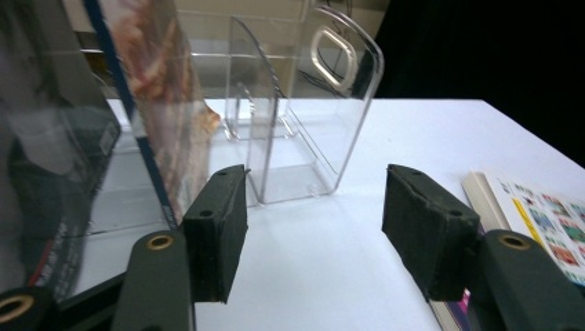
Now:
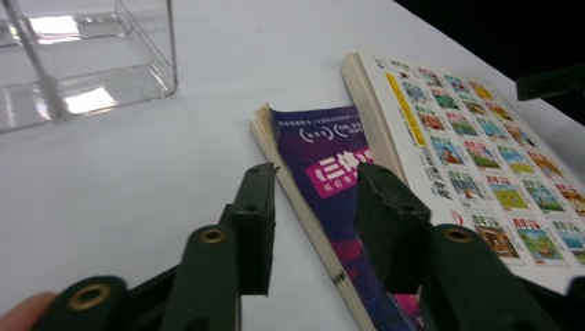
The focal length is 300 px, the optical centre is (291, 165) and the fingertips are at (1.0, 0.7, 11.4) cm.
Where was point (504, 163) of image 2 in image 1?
out of view
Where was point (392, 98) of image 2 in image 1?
[522, 225]
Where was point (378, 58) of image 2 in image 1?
[503, 182]
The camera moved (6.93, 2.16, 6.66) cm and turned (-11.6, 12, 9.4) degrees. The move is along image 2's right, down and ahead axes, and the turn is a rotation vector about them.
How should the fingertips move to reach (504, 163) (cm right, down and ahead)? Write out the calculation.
In image 1: out of view, so can't triangulate
Depth ≈ 24.4 cm
Right of the camera ≈ 17.5 cm
Down from the camera ≈ -0.2 cm
From the fingertips = (right, down, depth) - fingertips = (17.5, -0.2, 24.4) - (1.0, 0.7, 11.4) = (16.5, -0.9, 13.0) cm
If I closed now, would that point be between the fingertips? no
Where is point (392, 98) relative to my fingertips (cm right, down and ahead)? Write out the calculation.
In image 1: (522, 225)
Lens distortion: small
Corrected for the turn = (522, 225) rotated by (11.6, -12, -9.4) degrees = (435, 131)
Parallax in x = 435 - 392 = 43 px
Pixels from centre = 435 - 291 = 144 px
Depth = (focal length * move right - pixels from centre * move ahead) / parallax = (300 * 6.93 - 144 * 6.66) / 43 = (2079 - 959.04) / 43 = 1119.96 / 43 = 26.0 cm
Right of the camera = (x - centre x) * depth / focal length = (392 - 291) * 26.0 / 300 = 8.8 cm
Down from the camera = (y - centre y) * depth / focal length = (98 - 165) * 26.0 / 300 = -5.8 cm
From the fingertips = (right, down, depth) - fingertips = (8.8, -5.8, 26.0) - (1.0, 0.7, 11.4) = (7.8, -6.5, 14.6) cm
If I closed now, would that point be between the fingertips? no
